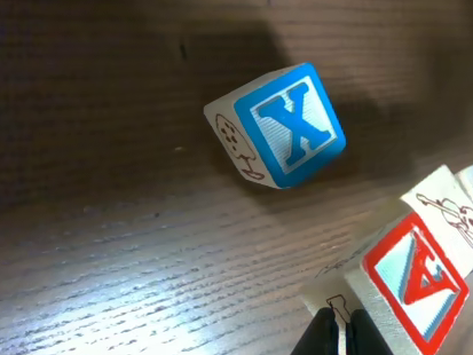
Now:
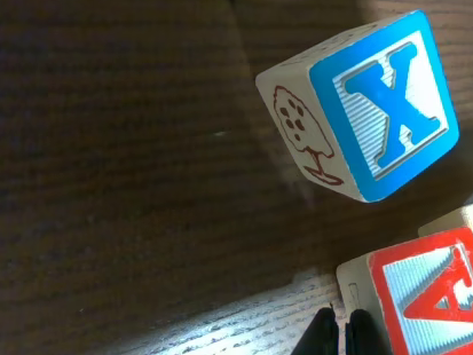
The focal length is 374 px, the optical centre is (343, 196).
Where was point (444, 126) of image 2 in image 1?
[334, 136]
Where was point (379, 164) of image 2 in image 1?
[287, 163]
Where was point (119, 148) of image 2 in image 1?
[107, 159]
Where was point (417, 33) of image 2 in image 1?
[307, 77]
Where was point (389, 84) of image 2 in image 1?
[291, 110]
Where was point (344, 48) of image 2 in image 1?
[256, 89]
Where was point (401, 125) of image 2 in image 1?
[301, 137]
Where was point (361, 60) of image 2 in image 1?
[269, 95]
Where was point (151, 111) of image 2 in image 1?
[129, 133]
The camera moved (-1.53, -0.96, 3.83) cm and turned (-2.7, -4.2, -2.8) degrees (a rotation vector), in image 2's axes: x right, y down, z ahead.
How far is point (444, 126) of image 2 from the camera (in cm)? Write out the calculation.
Same point in image 1: (334, 136)
Lens distortion: small
Without the rotation = (334, 136) rotated by (2.7, 4.2, 2.8) degrees = (365, 118)
Shift in x = 365 − 444 = -79 px
Pixels from centre = 365 − 343 = 22 px
Depth = (focal length × move right − pixels from centre × move ahead) / shift = (374 × (-1.53) − 22 × 3.83) / (-79) = (-572.22 − 84.26) / (-79) = -656.48 / (-79) = 8.3 cm
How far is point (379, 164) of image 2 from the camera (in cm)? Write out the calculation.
Same point in image 1: (287, 163)
Lens distortion: small
Without the rotation = (287, 163) rotated by (2.7, 4.2, 2.8) degrees = (317, 143)
Shift in x = 317 − 379 = -62 px
Pixels from centre = 317 − 343 = -26 px
Depth = (focal length × move right − pixels from centre × move ahead) / shift = (374 × (-1.53) − (-26) × 3.83) / (-62) = (-572.22 − (-99.58)) / (-62) = -472.64 / (-62) = 7.6 cm
